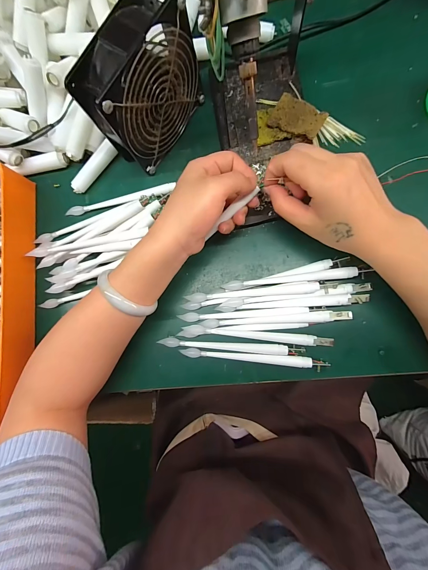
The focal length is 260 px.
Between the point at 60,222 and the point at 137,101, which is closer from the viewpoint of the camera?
the point at 137,101

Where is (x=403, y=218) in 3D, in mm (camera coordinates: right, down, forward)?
(164, -57, 229)

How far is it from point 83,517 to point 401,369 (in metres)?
0.33

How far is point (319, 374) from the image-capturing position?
28.5cm

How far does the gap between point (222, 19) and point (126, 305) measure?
22.7cm

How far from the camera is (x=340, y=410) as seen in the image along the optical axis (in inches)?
16.84

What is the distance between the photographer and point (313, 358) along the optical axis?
288 mm

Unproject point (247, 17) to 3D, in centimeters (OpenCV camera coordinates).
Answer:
(2.1, -17.1, 16.8)

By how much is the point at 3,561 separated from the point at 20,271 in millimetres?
256

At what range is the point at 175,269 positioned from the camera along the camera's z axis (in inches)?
10.31

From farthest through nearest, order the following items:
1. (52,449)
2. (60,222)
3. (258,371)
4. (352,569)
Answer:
(60,222), (258,371), (52,449), (352,569)

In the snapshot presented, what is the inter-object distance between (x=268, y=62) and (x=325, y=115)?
99mm

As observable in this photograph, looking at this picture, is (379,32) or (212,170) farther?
(379,32)

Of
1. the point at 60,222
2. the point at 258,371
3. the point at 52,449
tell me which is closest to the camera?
the point at 52,449

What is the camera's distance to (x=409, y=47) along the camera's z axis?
0.31 metres

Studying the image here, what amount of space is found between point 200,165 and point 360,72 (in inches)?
9.65

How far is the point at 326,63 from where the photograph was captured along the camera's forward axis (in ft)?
1.04

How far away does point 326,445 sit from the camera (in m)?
0.31

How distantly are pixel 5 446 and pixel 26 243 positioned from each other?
0.22 metres

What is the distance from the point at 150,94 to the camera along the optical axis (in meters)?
0.25

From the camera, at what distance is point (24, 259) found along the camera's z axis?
1.040 ft

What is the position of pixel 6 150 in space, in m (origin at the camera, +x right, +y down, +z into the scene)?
(-0.245, -0.159, 0.312)

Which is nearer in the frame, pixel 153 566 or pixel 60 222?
pixel 153 566
